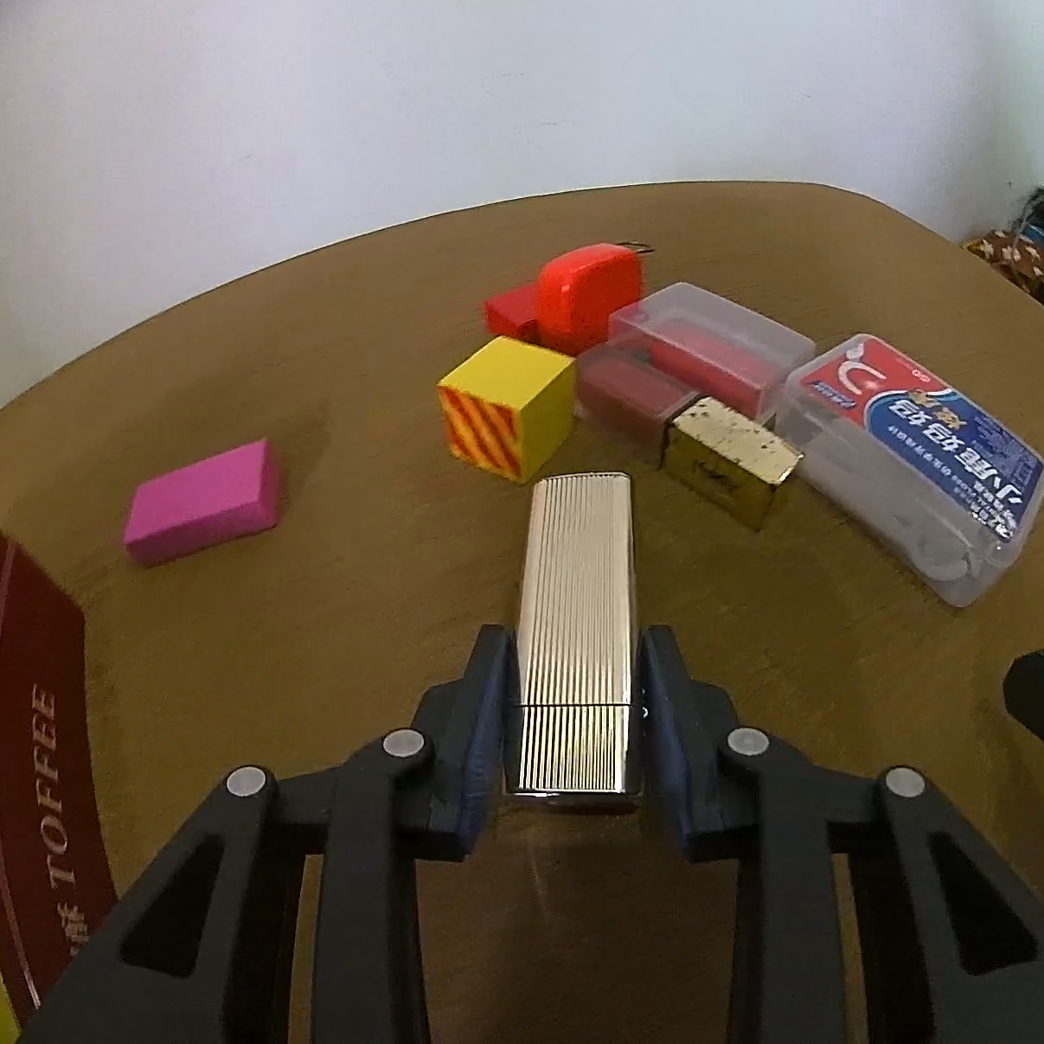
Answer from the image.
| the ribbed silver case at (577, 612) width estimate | 1.0 inches. |
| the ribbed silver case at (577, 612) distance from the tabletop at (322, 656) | 2.7 inches. |
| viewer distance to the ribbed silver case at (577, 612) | 4.4 inches. |
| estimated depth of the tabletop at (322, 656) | 4.8 inches. |
